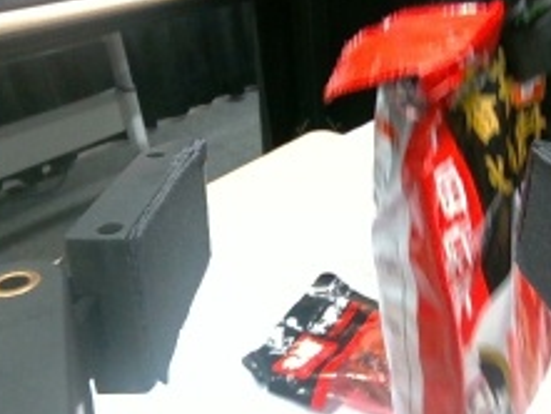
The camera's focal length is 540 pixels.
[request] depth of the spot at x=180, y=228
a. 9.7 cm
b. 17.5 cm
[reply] a.
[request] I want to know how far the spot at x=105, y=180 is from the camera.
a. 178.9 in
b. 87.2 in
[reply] b.
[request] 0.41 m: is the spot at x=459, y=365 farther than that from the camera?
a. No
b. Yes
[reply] a.
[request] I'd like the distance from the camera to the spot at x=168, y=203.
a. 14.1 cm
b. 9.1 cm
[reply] b.
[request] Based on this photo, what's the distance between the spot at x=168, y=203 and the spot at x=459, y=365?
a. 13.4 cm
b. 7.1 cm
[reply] a.
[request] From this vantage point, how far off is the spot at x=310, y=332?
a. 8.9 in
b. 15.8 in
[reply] b.
